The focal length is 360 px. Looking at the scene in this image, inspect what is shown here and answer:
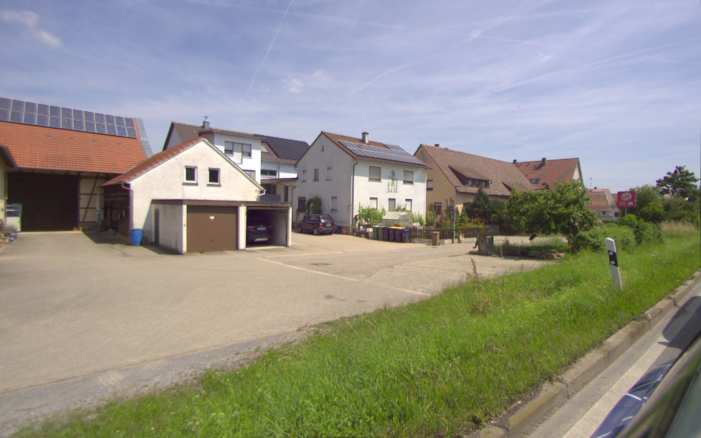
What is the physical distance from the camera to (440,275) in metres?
11.9

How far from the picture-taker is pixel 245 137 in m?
37.6

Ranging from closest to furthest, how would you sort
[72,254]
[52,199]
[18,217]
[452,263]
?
[452,263] < [72,254] < [18,217] < [52,199]

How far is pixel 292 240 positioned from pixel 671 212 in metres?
37.4

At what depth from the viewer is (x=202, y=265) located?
1379cm

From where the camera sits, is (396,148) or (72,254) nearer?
(72,254)

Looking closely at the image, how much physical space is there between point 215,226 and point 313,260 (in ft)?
18.7

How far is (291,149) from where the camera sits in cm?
4418

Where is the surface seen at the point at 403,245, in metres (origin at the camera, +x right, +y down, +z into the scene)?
(3.94, 2.02, 24.77)

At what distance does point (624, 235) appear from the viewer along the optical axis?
17524mm

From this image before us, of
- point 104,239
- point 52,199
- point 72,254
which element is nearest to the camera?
point 72,254

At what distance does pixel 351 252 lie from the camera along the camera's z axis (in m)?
19.8

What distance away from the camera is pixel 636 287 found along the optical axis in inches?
258

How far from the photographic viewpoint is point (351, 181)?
31.7m

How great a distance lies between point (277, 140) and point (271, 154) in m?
4.78

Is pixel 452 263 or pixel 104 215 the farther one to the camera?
pixel 104 215

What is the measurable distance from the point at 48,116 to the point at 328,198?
2489cm

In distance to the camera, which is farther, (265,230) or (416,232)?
(416,232)

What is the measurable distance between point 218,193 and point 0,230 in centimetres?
1182

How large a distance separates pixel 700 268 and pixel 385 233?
1952 centimetres

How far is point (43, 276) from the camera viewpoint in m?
10.9

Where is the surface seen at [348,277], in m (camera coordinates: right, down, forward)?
(0.08, 1.94, 11.61)

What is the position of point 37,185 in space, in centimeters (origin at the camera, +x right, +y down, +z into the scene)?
(-2330, -213, 2740)
